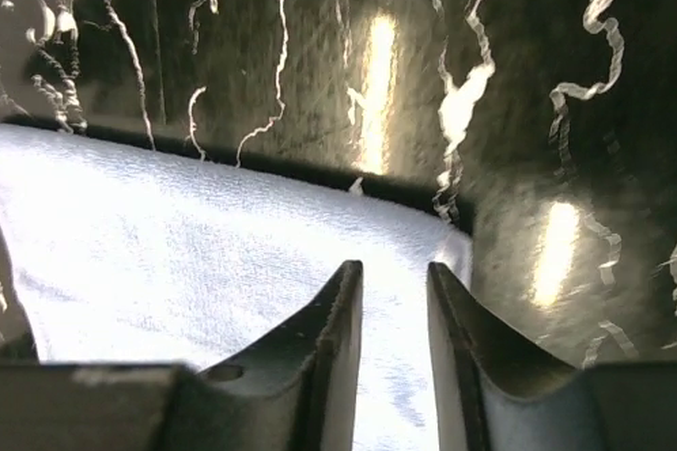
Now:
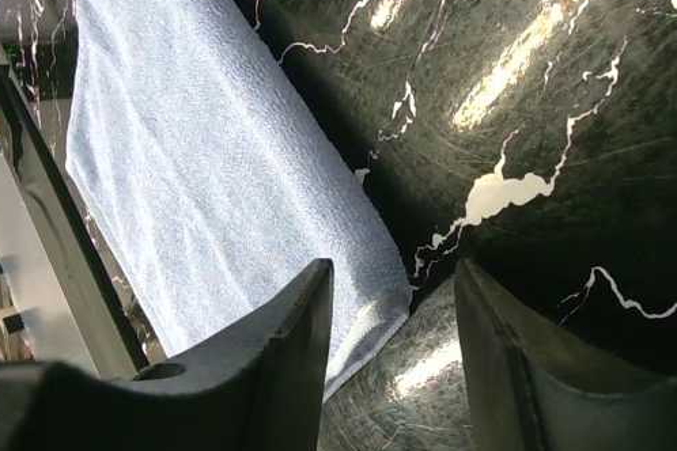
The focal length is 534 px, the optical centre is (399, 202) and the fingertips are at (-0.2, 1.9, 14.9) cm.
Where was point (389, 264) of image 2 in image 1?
[427, 223]
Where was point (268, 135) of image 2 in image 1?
[269, 209]
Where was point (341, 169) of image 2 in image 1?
[341, 195]
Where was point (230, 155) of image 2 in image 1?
[242, 276]
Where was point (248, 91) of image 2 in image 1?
[235, 195]
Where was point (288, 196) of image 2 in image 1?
[316, 257]
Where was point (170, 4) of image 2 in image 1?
[126, 192]
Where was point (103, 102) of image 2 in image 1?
[86, 350]
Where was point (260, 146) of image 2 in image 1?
[266, 238]
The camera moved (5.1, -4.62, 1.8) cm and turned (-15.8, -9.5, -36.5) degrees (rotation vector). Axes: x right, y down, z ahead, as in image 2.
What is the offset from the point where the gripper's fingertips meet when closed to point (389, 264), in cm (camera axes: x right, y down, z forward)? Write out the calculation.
Match in image 1: (427, 223)
Lens distortion: small
Corrected for the turn = (427, 223) rotated by (15.8, 9.5, 36.5) degrees = (541, 124)
Parallax in x = 541 - 389 = 152 px
Pixels from centre = 541 - 399 = 142 px
Depth = (focal length × move right - pixels from centre × move ahead) / parallax = (534 × 5.1 - 142 × 1.8) / 152 = (2723.4 - 255.6) / 152 = 2467.8 / 152 = 16.2 cm
Right of the camera = (x - centre x) × depth / focal length = (389 - 399) × 16.2 / 534 = -0.3 cm
Down from the camera = (y - centre y) × depth / focal length = (264 - 202) × 16.2 / 534 = 1.9 cm
From the fingertips = (right, down, depth) - fingertips = (-0.3, 1.9, 16.2) - (-0.2, 1.9, 14.9) = (-0.1, 0.0, 1.3) cm
If I closed now, would that point be between the fingertips? maybe
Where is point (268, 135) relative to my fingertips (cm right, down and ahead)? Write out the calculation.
Match in image 1: (269, 209)
Lens distortion: small
Corrected for the turn = (269, 209) rotated by (15.8, 9.5, 36.5) degrees = (419, 15)
Parallax in x = 419 - 268 = 151 px
Pixels from centre = 419 - 399 = 20 px
Depth = (focal length × move right - pixels from centre × move ahead) / parallax = (534 × 5.1 - 20 × 1.8) / 151 = (2723.4 - 36) / 151 = 2687.4 / 151 = 17.8 cm
Right of the camera = (x - centre x) × depth / focal length = (268 - 399) × 17.8 / 534 = -4.4 cm
Down from the camera = (y - centre y) × depth / focal length = (135 - 202) × 17.8 / 534 = -2.2 cm
From the fingertips = (right, down, depth) - fingertips = (-4.4, -2.2, 17.8) - (-0.2, 1.9, 14.9) = (-4.2, -4.1, 2.9) cm
If I closed now, would that point be between the fingertips? no
